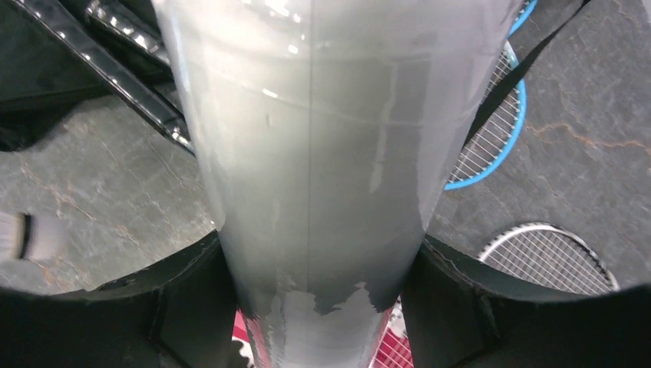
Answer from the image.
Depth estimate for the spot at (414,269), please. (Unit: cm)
11.0 centimetres
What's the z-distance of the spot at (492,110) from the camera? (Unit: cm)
34.0 centimetres
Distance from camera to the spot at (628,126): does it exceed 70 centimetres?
no
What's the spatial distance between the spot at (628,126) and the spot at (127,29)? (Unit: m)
0.517 metres
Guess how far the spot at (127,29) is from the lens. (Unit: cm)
25.6 centimetres
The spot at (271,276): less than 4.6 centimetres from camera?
no
